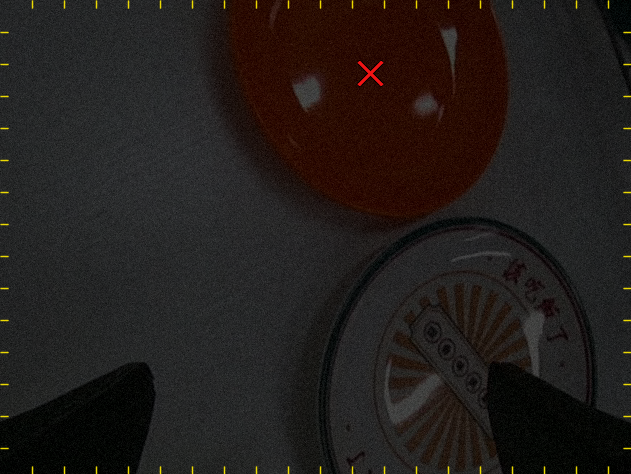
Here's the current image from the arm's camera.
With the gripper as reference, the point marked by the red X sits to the right.
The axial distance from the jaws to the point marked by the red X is 7.0 inches.
